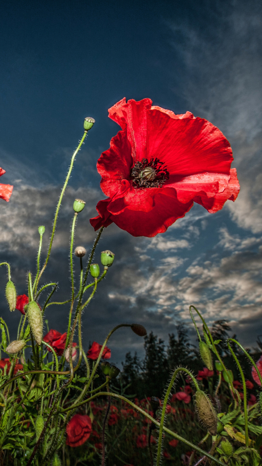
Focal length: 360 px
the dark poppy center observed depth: 0.18 metres
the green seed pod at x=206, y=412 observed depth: 0.15 metres
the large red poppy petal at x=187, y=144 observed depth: 0.18 metres
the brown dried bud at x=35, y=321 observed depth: 0.16 metres
